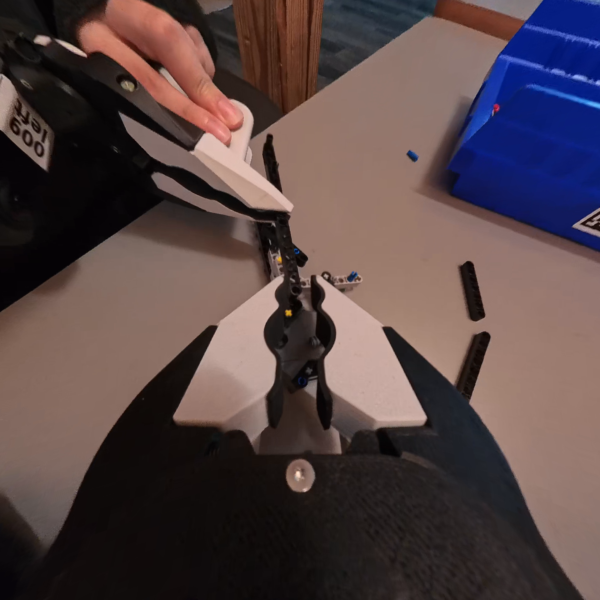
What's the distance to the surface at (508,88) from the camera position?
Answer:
0.314 meters
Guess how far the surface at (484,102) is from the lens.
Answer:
0.258 meters
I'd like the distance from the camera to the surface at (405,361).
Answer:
0.080 meters
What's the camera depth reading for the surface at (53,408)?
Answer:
0.169 meters
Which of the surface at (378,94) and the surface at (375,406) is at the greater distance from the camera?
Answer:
the surface at (378,94)
